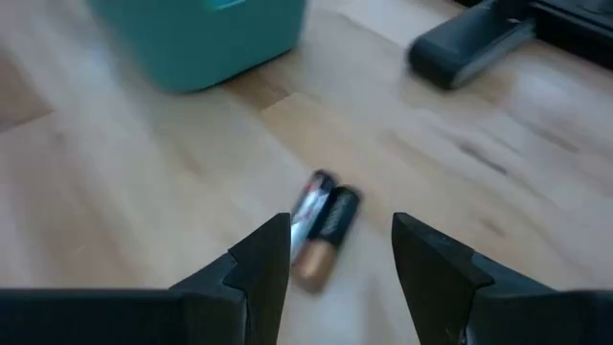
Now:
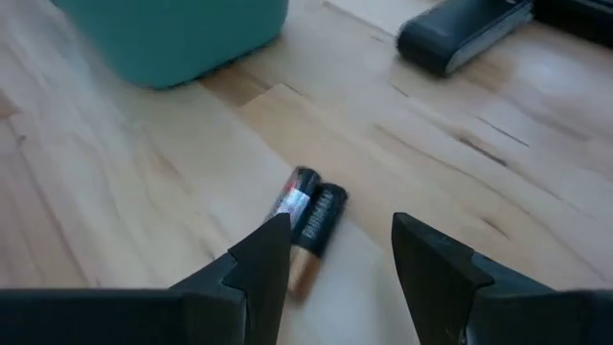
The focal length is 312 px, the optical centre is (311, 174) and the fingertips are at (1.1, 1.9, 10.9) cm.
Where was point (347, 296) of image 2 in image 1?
[360, 288]
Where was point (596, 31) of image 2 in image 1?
[593, 50]
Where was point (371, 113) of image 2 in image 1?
[382, 121]
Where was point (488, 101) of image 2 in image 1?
[490, 112]
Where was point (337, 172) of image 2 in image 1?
[352, 174]
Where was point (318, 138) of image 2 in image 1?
[334, 142]
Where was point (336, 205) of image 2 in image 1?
[353, 205]
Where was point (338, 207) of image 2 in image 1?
[355, 207]
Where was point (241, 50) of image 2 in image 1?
[262, 59]
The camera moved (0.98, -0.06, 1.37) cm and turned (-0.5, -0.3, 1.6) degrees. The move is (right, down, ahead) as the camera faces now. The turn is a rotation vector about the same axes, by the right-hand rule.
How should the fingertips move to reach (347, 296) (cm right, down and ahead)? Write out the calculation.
In image 1: (360, 288)
Lens distortion: small
With the camera's turn undone = (360, 288) rotated by (0.5, 0.3, -1.6) degrees = (365, 284)
Disparity in x = 365 - 347 = 18 px
Pixels from centre = 365 - 311 = 54 px
Depth = (focal length * move right - pixels from centre * move ahead) / disparity = (312 * 0.98 - 54 * 1.37) / 18 = (305.76 - 73.98) / 18 = 231.78 / 18 = 12.9 cm
Right of the camera = (x - centre x) * depth / focal length = (347 - 311) * 12.9 / 312 = 1.5 cm
Down from the camera = (y - centre y) * depth / focal length = (296 - 174) * 12.9 / 312 = 5.0 cm
Offset = (right, down, depth) - fingertips = (1.5, 5.0, 12.9) - (1.1, 1.9, 10.9) = (0.4, 3.1, 2.0) cm
Would closing now pinch that exact spot? no
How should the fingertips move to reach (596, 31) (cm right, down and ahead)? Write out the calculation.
In image 1: (593, 50)
Lens distortion: small
With the camera's turn undone = (593, 50) rotated by (0.5, 0.3, -1.6) degrees = (593, 38)
Disparity in y = 38 - 31 = 7 px, too small to triangulate
Depth by eye: about 21.0 cm
Right of the camera: about 19.4 cm
Down from the camera: about -9.7 cm
Offset = (right, down, depth) - fingertips = (19.4, -9.7, 21.0) - (1.1, 1.9, 10.9) = (18.3, -11.6, 10.1) cm
Would closing now pinch that exact spot? no
